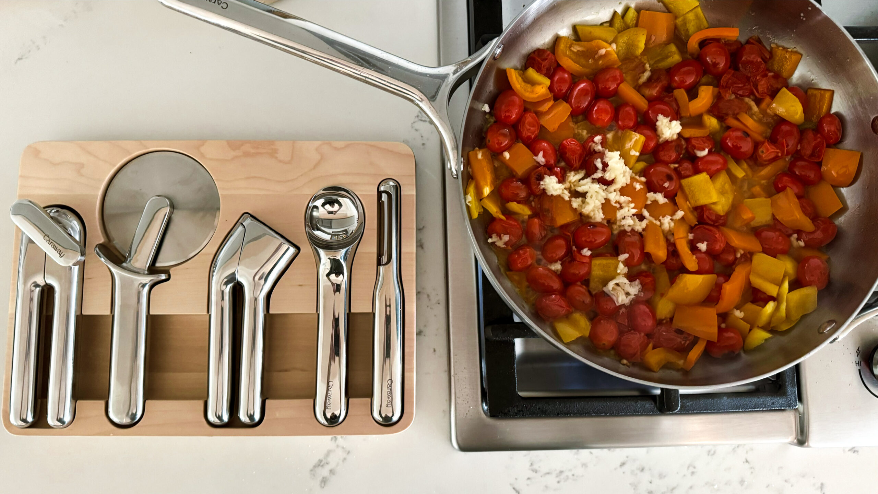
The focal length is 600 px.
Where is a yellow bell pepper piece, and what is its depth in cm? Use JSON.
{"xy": [584, 56], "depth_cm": 43.2}
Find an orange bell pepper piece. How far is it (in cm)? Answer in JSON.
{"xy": [684, 244], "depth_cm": 40.9}
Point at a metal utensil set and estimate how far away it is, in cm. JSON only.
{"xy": [230, 288], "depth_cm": 40.5}
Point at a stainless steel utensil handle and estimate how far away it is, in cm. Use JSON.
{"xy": [332, 338], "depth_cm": 39.9}
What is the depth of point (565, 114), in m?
0.413
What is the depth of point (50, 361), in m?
0.406
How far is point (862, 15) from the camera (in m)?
0.487
